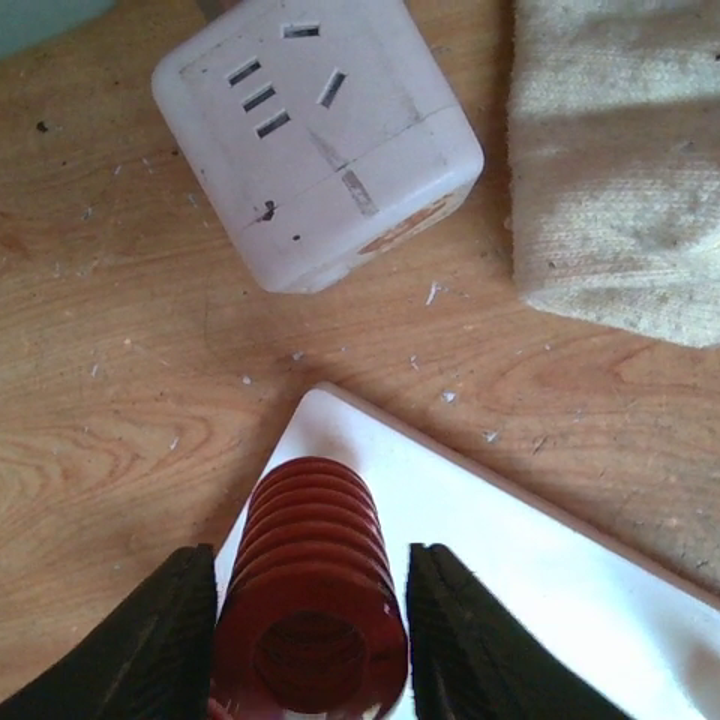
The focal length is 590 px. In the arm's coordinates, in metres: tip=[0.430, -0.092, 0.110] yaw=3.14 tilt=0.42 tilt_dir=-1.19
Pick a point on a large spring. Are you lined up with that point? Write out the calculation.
Large spring: at (309, 585)
Spot straight below the gripper: (308, 572)
Gap right in the image ≈ 0.002 m
Gap up in the image ≈ 0.003 m
Image right, in the arm's axes = (cos(yaw), sin(yaw)) = (cos(3.14), sin(3.14)) = (-1.000, 0.002)
Image up, in the arm's axes = (-sin(yaw), cos(yaw)) = (-0.002, -1.000)
Move = gap right × image right + gap up × image up = 0.002 × (-1.000, 0.002) + 0.003 × (-0.002, -1.000) = (-0.002, -0.003) m
Goal = tip + move = (0.430, -0.092) + (-0.002, -0.003) = (0.428, -0.095) m
Distance to move = √((-0.002)² + (-0.003)²) = 0.004 m
Lined up (within 0.02 m)? 0.004 < 0.02, so yes
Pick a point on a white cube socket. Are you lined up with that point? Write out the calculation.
White cube socket: at (317, 135)
Spot straight below the gripper: (308, 572)
Gap right in the image ≈ -0.002 m
Gap up in the image ≈ 0.080 m
Image right, in the arm's axes = (cos(yaw), sin(yaw)) = (cos(3.14), sin(3.14)) = (-1.000, 0.002)
Image up, in the arm's axes = (-sin(yaw), cos(yaw)) = (-0.002, -1.000)
Move = gap right × image right + gap up × image up = -0.002 × (-1.000, 0.002) + 0.080 × (-0.002, -1.000) = (0.002, -0.080) m
Goal = tip + move = (0.430, -0.092) + (0.002, -0.080) = (0.432, -0.172) m
Distance to move = √(0.002² + (-0.080)²) = 0.080 m
Lined up (within 0.02 m)? 0.080 ≥ 0.02, so no
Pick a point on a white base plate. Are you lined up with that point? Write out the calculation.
White base plate: at (596, 585)
Spot straight below the gripper: (308, 572)
Gap right in the image ≈ 0.067 m
Gap up in the image ≈ -0.033 m
Image right, in the arm's axes = (cos(yaw), sin(yaw)) = (cos(3.14), sin(3.14)) = (-1.000, 0.002)
Image up, in the arm's axes = (-sin(yaw), cos(yaw)) = (-0.002, -1.000)
Move = gap right × image right + gap up × image up = 0.067 × (-1.000, 0.002) + (-0.033) × (-0.002, -1.000) = (-0.067, 0.033) m
Goal = tip + move = (0.430, -0.092) + (-0.067, 0.033) = (0.363, -0.059) m
Distance to move = √((-0.067)² + 0.033²) = 0.075 m
Lined up (within 0.02 m)? 0.075 ≥ 0.02, so no
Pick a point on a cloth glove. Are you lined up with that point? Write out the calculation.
Cloth glove: at (639, 164)
Spot straight below the gripper: (308, 572)
Gap right in the image ≈ 0.066 m
Gap up in the image ≈ 0.075 m
Image right, in the arm's axes = (cos(yaw), sin(yaw)) = (cos(3.14), sin(3.14)) = (-1.000, 0.002)
Image up, in the arm's axes = (-sin(yaw), cos(yaw)) = (-0.002, -1.000)
Move = gap right × image right + gap up × image up = 0.066 × (-1.000, 0.002) + 0.075 × (-0.002, -1.000) = (-0.066, -0.075) m
Goal = tip + move = (0.430, -0.092) + (-0.066, -0.075) = (0.364, -0.167) m
Distance to move = √((-0.066)² + (-0.075)²) = 0.100 m
Lined up (within 0.02 m)? 0.100 ≥ 0.02, so no
